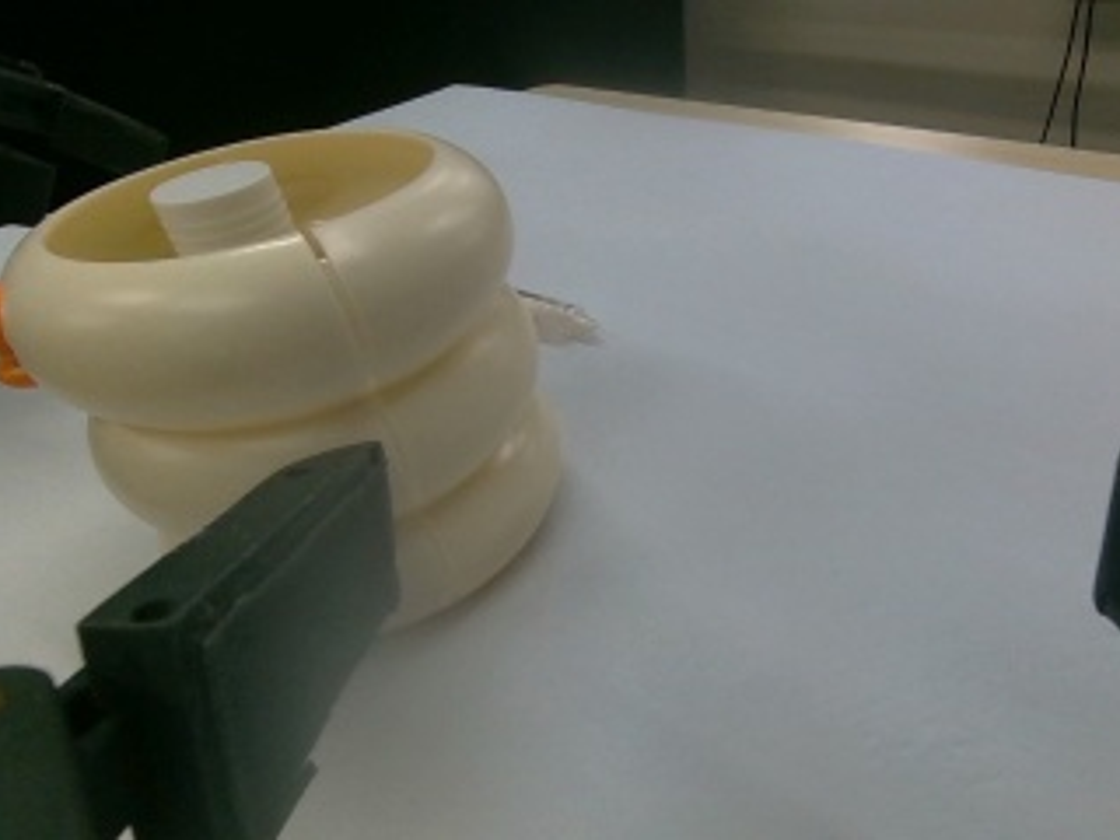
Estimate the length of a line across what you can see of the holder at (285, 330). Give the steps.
Actual size: about 12.6 cm
Edge pixels: (142, 172), (519, 548)
Size in pixels = sqrt((519 - 142)^2 + (548 - 172)^2) = 532 px
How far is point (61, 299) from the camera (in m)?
0.130
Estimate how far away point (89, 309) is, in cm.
12.8
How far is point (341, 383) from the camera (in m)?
0.142
